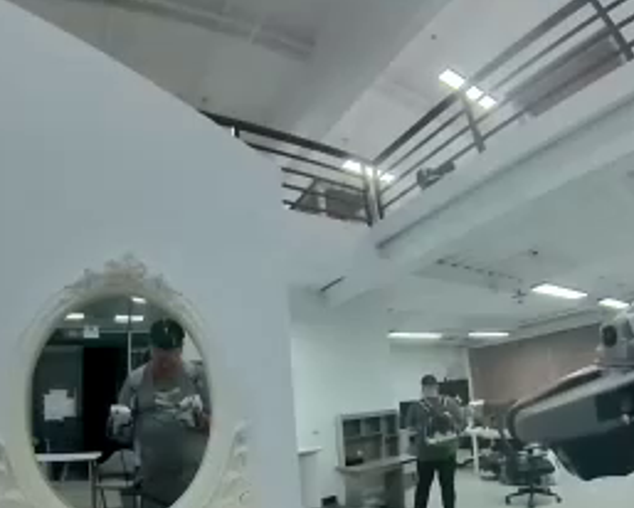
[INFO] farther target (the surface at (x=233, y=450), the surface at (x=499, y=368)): the surface at (x=499, y=368)
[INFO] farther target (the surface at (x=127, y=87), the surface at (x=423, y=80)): the surface at (x=423, y=80)
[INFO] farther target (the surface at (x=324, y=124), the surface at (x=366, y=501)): the surface at (x=324, y=124)
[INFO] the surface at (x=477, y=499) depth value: 12.1 ft
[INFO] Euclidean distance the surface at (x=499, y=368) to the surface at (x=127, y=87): 17.5 ft
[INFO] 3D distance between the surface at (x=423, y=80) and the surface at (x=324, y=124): 4.8 ft
